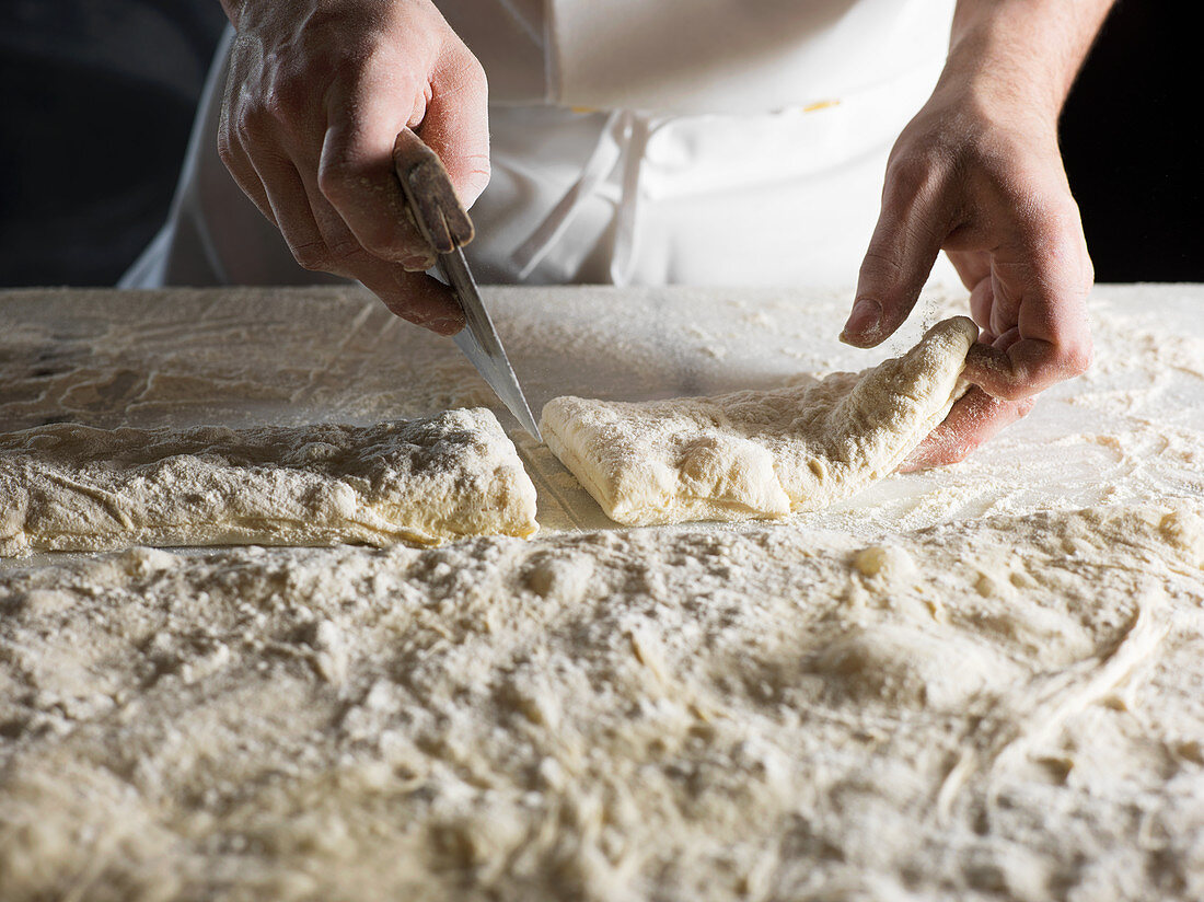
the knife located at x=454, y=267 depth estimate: 620 mm.
